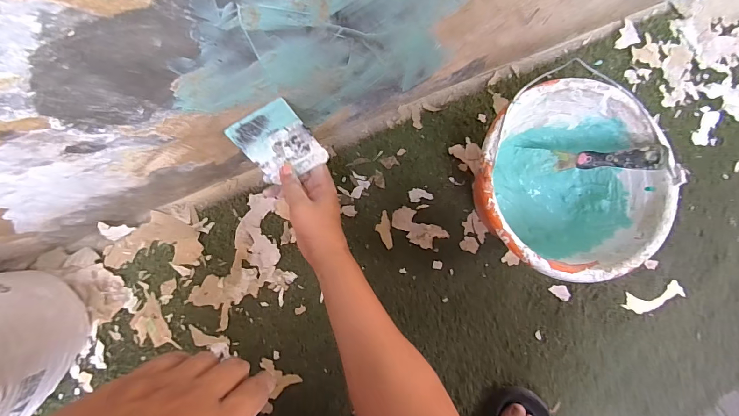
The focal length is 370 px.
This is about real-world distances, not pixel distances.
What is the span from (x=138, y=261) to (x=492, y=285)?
0.545 metres

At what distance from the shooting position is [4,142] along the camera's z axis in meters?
0.284

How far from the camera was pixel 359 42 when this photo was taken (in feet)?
1.180

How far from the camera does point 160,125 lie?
0.352 m

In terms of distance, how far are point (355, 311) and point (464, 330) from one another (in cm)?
24.9

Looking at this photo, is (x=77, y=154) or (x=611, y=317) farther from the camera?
(x=611, y=317)

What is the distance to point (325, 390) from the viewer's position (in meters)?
0.560

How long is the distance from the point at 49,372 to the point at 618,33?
1.006 meters

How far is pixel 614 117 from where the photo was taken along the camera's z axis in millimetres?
486

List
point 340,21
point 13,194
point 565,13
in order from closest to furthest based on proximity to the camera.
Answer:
1. point 340,21
2. point 13,194
3. point 565,13

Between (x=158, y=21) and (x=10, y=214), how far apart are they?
321 mm

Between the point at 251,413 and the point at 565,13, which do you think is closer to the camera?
the point at 251,413

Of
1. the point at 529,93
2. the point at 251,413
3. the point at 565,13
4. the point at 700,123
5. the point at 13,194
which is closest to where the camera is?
the point at 251,413

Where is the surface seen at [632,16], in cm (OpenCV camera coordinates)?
(47.3, -34.4, 66.0)

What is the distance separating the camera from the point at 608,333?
1.920ft

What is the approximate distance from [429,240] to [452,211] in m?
0.060

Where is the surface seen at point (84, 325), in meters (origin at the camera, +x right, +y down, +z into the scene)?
(-0.419, 0.173, 0.540)

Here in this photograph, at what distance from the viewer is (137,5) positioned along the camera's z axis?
0.217 meters

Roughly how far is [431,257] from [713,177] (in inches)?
20.07

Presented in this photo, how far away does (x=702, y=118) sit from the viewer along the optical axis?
2.129ft

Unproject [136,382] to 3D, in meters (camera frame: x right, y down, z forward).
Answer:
(-0.132, 0.098, 0.208)

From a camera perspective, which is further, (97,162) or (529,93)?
(529,93)

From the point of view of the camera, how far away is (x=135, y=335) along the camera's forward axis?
0.546 m
